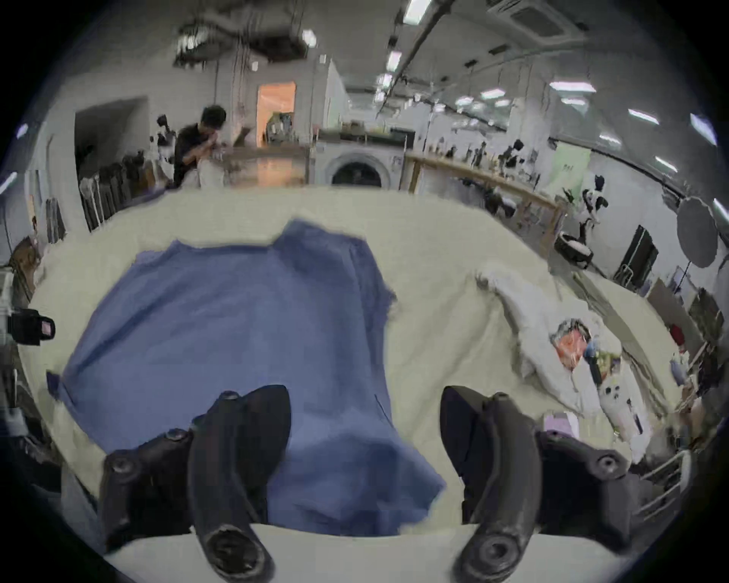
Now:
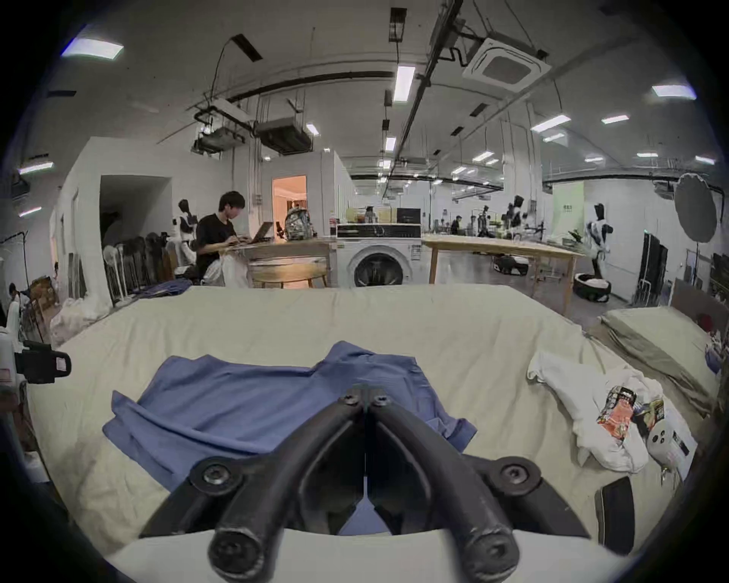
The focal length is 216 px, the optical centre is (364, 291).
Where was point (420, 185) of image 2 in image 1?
[420, 108]
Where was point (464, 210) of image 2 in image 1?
[461, 142]
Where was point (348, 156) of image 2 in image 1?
[346, 69]
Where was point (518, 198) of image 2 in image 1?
[519, 142]
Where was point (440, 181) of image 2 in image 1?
[442, 108]
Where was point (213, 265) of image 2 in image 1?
[189, 173]
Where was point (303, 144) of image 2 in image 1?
[297, 53]
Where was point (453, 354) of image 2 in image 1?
[406, 245]
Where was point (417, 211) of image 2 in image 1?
[412, 133]
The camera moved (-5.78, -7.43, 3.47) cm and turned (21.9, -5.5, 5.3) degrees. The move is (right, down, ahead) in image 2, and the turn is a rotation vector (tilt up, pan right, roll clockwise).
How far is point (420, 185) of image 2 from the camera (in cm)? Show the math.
Same point in image 1: (420, 108)
Lens distortion: too large to triangulate
Depth by eye ≈ 754.7 cm
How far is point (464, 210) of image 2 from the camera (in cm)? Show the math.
Same point in image 1: (461, 142)
Lens distortion: too large to triangulate
Depth by eye ≈ 715.2 cm
